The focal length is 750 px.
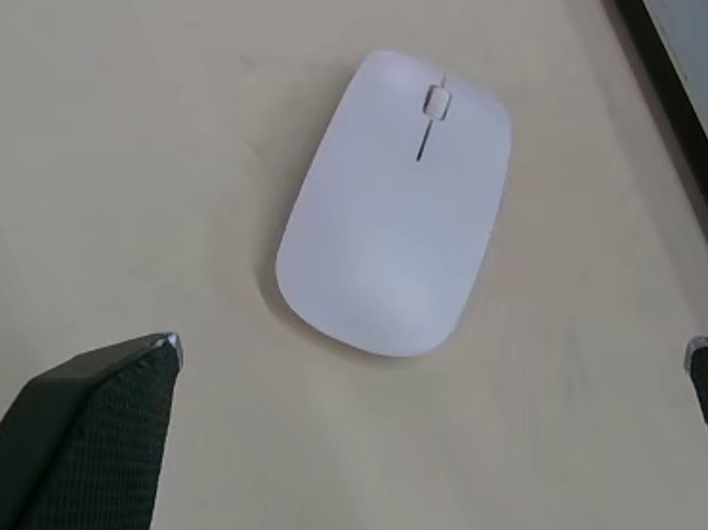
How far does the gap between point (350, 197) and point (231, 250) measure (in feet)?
0.118

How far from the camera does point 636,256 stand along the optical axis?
24.8 centimetres

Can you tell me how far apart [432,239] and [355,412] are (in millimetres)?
52

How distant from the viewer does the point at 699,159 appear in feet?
0.915

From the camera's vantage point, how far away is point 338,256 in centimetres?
20.1

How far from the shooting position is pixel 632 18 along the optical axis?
306mm

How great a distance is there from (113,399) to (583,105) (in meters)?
0.243

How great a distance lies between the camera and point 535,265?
235mm

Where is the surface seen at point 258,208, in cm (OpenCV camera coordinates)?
(-2.8, -1.6, 21.9)

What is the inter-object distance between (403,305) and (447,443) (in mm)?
37

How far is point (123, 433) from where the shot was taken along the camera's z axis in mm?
81

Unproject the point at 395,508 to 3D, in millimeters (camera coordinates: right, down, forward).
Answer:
(10, 59, 180)

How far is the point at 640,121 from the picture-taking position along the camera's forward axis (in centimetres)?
28.4

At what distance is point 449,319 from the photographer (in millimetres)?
199

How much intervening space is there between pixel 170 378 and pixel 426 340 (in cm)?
10.7

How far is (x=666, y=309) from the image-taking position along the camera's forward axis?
0.238 metres

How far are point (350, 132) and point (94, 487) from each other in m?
0.160

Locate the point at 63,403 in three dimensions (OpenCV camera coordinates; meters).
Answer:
(-0.028, 0.013, 0.072)
